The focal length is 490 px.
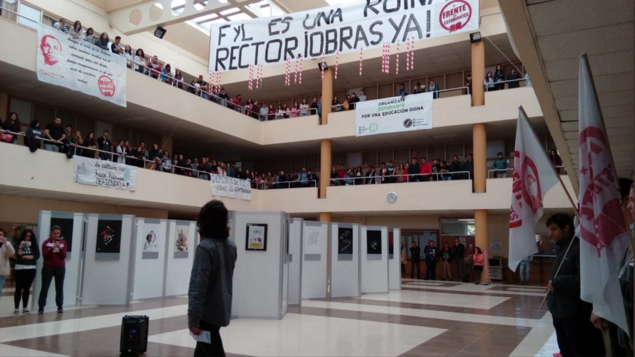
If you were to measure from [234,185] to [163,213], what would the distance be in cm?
389

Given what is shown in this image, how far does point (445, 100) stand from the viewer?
23375 mm

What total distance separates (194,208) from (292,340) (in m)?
17.1

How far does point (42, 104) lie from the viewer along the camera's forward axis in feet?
69.6

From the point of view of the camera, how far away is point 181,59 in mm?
28031

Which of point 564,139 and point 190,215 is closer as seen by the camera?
point 564,139

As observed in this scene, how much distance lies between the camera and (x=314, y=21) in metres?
18.3

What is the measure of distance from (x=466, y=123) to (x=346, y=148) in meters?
8.72

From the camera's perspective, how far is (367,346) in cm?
773

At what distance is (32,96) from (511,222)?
20.5 m

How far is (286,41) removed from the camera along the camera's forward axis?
18625mm

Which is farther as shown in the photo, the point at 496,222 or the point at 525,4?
the point at 496,222

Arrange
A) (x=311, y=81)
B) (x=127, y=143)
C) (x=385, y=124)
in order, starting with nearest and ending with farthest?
(x=127, y=143), (x=385, y=124), (x=311, y=81)

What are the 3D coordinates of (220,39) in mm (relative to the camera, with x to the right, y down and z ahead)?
(-3876, -5538, 19500)

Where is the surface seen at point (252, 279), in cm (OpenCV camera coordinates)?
(-140, 218, 1053)

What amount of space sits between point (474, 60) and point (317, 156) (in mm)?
12177

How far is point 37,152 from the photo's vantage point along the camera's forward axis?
16438 mm

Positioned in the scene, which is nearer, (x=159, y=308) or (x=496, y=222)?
(x=159, y=308)

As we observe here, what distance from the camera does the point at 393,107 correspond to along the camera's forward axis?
80.0ft

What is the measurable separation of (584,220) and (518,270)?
21.3 meters

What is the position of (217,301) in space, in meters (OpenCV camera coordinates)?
(-0.81, 1.00, 3.98)

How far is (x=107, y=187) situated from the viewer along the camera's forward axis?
735 inches

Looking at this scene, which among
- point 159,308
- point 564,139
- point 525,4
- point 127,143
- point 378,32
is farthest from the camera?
point 127,143
